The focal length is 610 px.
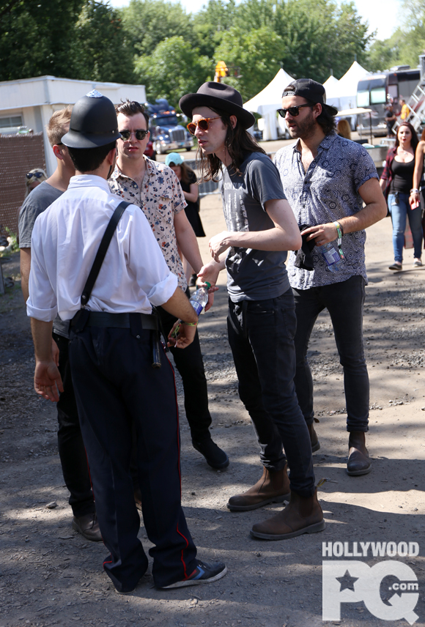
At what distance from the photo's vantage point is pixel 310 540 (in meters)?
2.95

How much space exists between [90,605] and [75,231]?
157cm

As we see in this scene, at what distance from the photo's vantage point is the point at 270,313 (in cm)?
289

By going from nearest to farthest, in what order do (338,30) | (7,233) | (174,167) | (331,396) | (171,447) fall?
(171,447)
(331,396)
(174,167)
(7,233)
(338,30)

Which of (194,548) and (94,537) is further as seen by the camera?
(94,537)

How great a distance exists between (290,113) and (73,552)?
2.58 metres

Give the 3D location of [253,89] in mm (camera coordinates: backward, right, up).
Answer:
(-50875, 3395, 18685)

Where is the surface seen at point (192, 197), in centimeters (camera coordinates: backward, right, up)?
(-779, -26, 148)

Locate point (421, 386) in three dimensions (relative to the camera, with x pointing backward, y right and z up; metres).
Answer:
(-4.78, 1.64, -0.57)

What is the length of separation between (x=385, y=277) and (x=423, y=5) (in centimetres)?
7608

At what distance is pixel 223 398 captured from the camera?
5043 mm

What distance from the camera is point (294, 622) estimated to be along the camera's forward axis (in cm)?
236

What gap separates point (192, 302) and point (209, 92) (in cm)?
103

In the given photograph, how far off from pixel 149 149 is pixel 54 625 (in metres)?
15.4

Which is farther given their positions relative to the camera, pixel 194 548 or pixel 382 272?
pixel 382 272

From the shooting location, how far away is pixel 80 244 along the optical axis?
236 centimetres

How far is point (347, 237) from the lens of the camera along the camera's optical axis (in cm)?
351

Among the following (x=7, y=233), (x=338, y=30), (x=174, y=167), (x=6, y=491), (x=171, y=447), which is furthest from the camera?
(x=338, y=30)

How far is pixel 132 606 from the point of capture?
2543 millimetres

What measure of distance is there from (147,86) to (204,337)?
2125 inches

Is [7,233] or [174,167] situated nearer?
[174,167]

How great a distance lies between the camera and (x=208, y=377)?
557 centimetres

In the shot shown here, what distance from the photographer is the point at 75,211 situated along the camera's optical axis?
2340 millimetres
